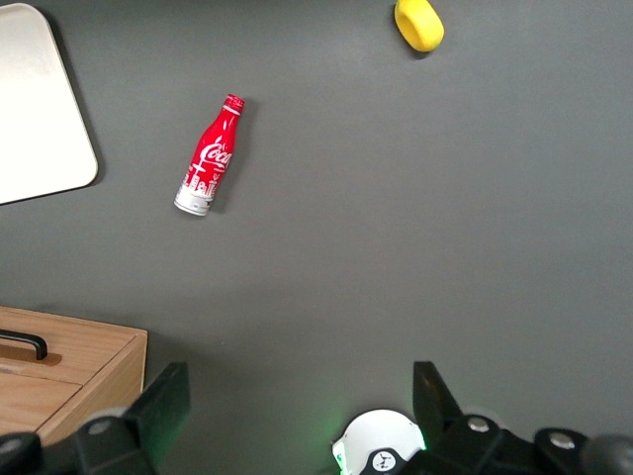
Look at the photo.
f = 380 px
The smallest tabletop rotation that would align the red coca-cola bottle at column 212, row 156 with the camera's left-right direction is 63 degrees.
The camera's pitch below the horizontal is 76 degrees.
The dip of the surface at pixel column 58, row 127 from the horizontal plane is 1 degree.
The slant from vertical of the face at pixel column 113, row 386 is 0 degrees.
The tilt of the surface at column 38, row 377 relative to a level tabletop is 90 degrees.
